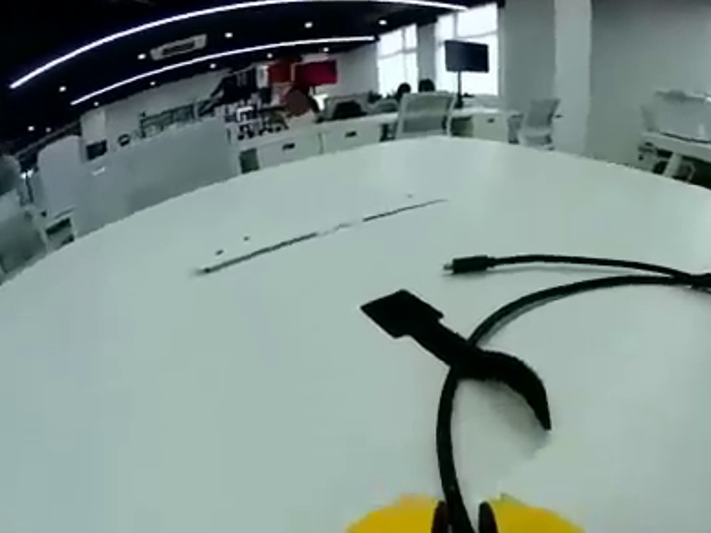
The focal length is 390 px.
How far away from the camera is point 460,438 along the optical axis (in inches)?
5.39

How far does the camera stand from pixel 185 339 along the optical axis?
24.5cm

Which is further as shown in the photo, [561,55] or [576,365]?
[561,55]

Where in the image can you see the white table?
(116, 413)

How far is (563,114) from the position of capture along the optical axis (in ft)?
11.610

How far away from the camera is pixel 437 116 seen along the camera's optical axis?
2.613m

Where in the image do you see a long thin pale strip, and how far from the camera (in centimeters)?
(321, 229), 39.4 centimeters

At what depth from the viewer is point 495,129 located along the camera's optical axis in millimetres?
2802

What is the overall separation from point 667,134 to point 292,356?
7.549 feet

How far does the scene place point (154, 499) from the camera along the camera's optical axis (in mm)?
130

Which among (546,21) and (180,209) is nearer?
(180,209)

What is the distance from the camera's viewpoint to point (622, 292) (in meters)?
0.210

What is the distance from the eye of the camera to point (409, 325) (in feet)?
0.708

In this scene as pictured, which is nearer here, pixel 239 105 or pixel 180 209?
pixel 180 209

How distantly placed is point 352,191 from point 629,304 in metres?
0.402

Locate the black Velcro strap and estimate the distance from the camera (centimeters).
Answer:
(455, 348), 18.8 centimeters

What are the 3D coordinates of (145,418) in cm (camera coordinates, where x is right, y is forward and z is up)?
(-12.0, 17.8, -7.5)

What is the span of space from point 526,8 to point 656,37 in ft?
5.288

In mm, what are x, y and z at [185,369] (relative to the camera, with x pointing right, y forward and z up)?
(-105, 214, -57)

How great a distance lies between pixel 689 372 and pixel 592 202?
31.4 cm
